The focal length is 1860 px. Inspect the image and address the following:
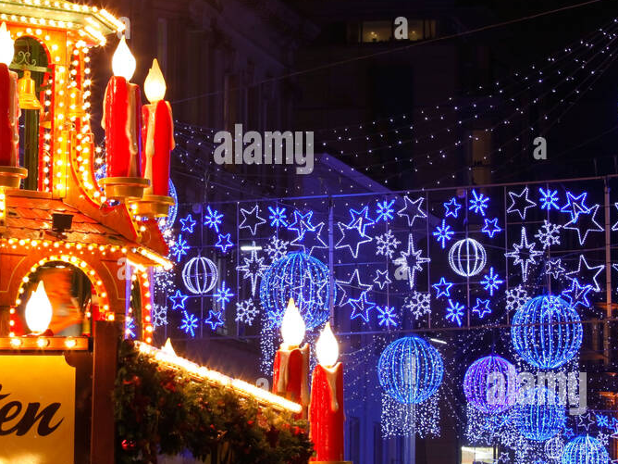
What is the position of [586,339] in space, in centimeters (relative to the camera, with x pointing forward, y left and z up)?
(7063, -1045, -405)

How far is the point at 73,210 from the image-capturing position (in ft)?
56.2

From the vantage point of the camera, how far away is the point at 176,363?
15.6 metres

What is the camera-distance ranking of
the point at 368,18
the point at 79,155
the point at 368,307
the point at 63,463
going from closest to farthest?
the point at 63,463, the point at 79,155, the point at 368,307, the point at 368,18

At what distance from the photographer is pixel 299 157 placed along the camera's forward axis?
55881 mm

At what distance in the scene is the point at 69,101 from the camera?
17631 millimetres

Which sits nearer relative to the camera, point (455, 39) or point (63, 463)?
point (63, 463)

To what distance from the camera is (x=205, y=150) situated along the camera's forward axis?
4948cm

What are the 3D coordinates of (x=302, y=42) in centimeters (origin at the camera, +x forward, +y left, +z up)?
(6115, 20, 624)

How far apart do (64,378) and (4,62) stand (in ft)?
8.48

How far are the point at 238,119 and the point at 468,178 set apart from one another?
23.2m

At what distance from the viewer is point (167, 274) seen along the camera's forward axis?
4018 cm

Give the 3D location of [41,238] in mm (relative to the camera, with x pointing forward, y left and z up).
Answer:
(16468, 2375, -58)

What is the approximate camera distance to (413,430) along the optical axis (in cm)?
6295

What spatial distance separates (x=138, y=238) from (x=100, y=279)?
659 millimetres

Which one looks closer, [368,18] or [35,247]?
[35,247]

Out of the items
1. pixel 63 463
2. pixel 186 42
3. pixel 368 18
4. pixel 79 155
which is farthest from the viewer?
pixel 368 18

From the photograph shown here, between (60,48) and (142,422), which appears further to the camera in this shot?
(60,48)

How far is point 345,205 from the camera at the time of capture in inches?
2356

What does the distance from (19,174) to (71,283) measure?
2086mm

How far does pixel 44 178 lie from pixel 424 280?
168 feet

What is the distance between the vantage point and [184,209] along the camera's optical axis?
41.3 m

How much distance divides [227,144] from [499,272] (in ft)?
57.8
